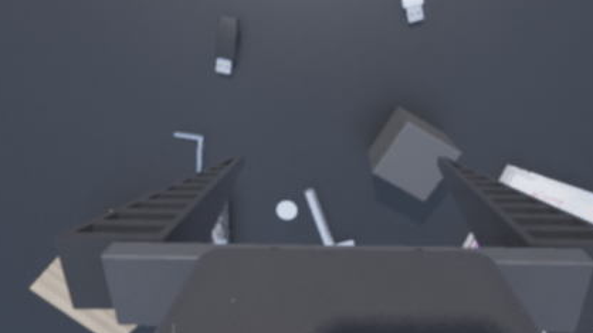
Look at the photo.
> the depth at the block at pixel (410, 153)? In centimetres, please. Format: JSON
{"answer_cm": 28.6}
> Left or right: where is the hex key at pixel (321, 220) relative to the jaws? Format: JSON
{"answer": "left"}
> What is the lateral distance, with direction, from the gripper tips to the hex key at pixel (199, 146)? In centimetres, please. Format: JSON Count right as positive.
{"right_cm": -13.3}
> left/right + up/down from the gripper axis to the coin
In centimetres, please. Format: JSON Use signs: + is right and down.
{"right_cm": -5.1, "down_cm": 12.4}
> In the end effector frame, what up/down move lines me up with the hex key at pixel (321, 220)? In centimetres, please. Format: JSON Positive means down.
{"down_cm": 13.1}
